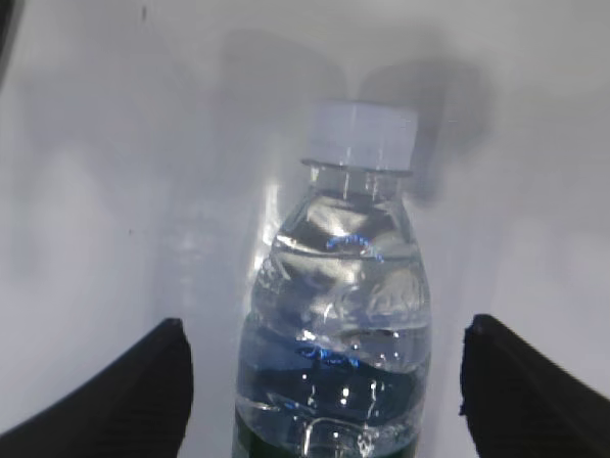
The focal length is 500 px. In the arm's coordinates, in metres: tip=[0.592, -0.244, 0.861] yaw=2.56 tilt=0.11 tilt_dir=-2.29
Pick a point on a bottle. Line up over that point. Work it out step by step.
Bottle: at (342, 307)
Going straight down, the gripper lands at: (322, 299)
Offset right in the image ≈ 0.005 m
Offset up in the image ≈ -0.003 m
Image right, in the arm's axes = (cos(yaw), sin(yaw)) = (cos(2.56), sin(2.56)) = (-0.836, 0.549)
Image up, in the arm's axes = (-sin(yaw), cos(yaw)) = (-0.549, -0.836)
Move = offset right × image right + offset up × image up = 0.005 × (-0.836, 0.549) + (-0.003) × (-0.549, -0.836) = (-0.003, 0.005) m
Target = tip + move = (0.592, -0.244) + (-0.003, 0.005) = (0.589, -0.239) m
Length of the move = √((-0.003)² + 0.005²) = 0.006 m
Lined up before moving (within 0.02 m)? 0.006 < 0.02, so yes
